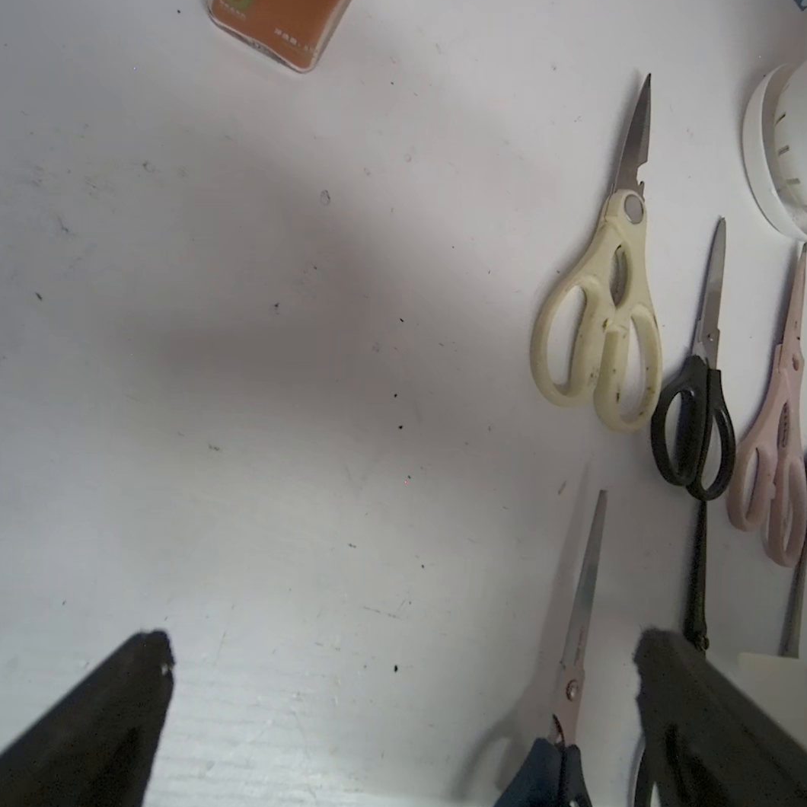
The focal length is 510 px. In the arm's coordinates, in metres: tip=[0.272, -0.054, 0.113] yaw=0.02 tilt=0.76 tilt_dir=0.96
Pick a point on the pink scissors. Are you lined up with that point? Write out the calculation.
Pink scissors: pixel (772, 459)
Where the gripper would land if lowered straight down: (267, 544)
Offset right in the image: about 0.316 m
Offset up in the image: about 0.020 m
Image right, in the arm's axes = (cos(yaw), sin(yaw)) = (cos(0.02), sin(0.02)) = (1.000, 0.020)
Image up, in the arm's axes = (-sin(yaw), cos(yaw)) = (-0.020, 1.000)
Move = offset right * image right + offset up * image up = 0.316 * (1.000, 0.020) + 0.020 * (-0.020, 1.000) = (0.316, 0.026) m
New position = tip + move = (0.272, -0.054) + (0.316, 0.026) = (0.588, -0.028) m
Length of the move = sqrt(0.316^2 + 0.026^2) = 0.317 m
Lined up (within 0.02 m)? 0.317 >= 0.02, so no
